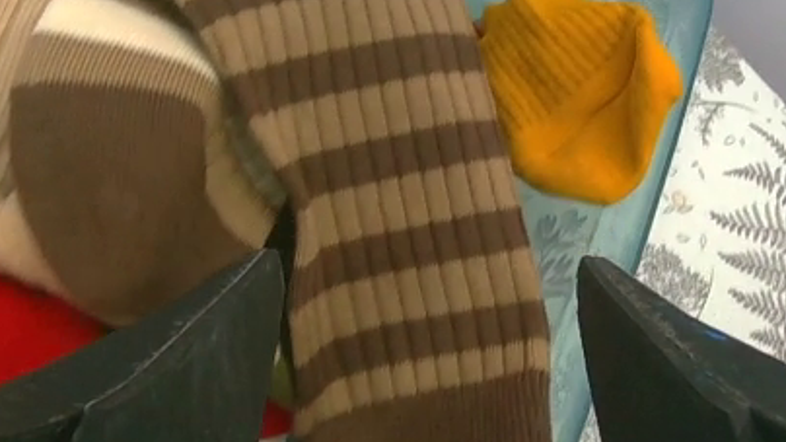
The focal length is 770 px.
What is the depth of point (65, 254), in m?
0.151
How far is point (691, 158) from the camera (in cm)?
36.7
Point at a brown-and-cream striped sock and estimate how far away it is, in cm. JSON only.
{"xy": [135, 191], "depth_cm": 15.9}
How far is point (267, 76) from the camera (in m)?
0.179
